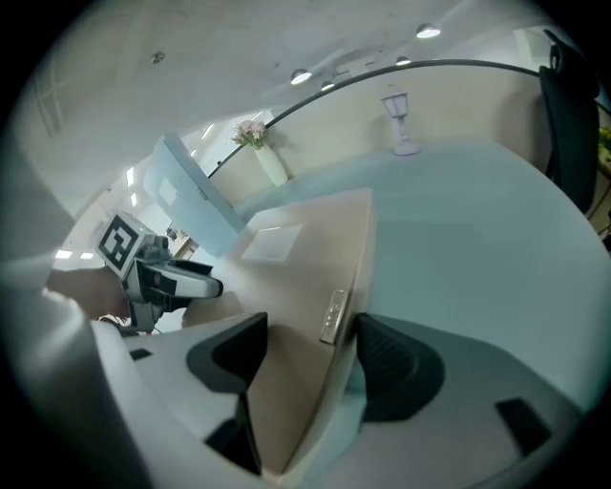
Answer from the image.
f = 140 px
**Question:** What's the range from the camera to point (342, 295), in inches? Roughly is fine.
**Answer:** Estimated at 4 in.

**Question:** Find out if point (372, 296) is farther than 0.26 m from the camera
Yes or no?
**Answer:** No

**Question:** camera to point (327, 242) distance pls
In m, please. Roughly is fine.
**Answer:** Looks like 0.12 m.

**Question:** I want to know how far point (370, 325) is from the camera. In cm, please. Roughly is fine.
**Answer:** I'd say 7 cm.

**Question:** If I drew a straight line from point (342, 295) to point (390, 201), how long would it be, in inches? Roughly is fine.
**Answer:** Estimated: 8 in.

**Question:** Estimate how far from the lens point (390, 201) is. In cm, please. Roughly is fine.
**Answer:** Approximately 23 cm.

